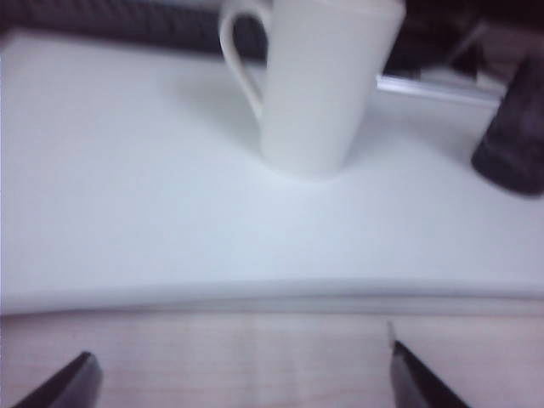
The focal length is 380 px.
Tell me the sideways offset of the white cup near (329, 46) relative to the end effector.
Approximately 3.7 centimetres to the right.
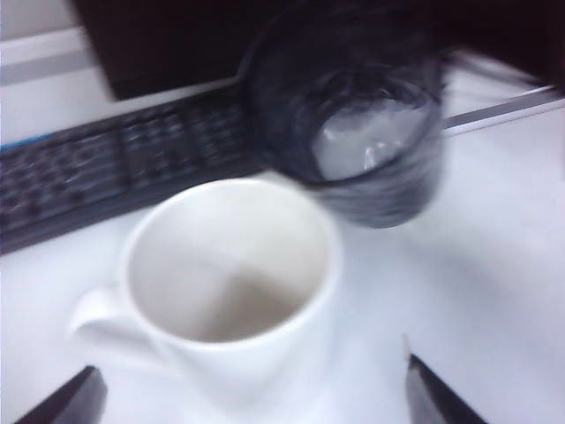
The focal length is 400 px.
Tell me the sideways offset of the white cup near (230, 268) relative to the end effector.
Approximately 2.2 centimetres to the left.
